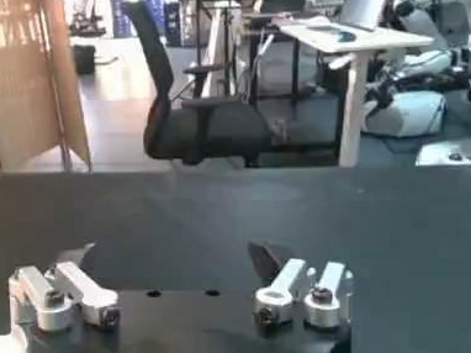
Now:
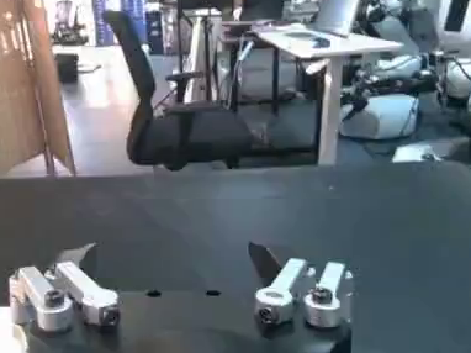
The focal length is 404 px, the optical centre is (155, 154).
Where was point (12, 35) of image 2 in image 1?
[30, 26]
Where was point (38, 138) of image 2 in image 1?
[55, 130]
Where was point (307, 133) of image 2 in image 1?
[328, 130]
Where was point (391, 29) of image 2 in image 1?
[419, 22]
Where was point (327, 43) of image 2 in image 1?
[351, 37]
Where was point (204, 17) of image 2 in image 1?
[223, 9]
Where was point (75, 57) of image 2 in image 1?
[93, 49]
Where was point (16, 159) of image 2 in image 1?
[33, 151]
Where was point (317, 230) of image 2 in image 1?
[347, 236]
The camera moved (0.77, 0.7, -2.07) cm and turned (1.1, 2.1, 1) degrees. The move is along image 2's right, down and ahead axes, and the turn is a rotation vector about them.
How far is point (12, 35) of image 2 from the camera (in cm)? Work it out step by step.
In image 1: (30, 26)
Lens distortion: small
Corrected for the turn = (30, 26) rotated by (-1.1, -2.1, -1) degrees = (12, 35)
Shift in x = 12 - 12 = 0 px, too small to triangulate
Depth ≈ 242.6 cm
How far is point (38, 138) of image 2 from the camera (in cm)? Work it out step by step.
In image 1: (55, 130)
Lens distortion: small
Corrected for the turn = (55, 130) rotated by (-1.1, -2.1, -1) degrees = (39, 139)
Shift in x = 39 - 38 = 1 px, too small to triangulate
Depth ≈ 275.2 cm
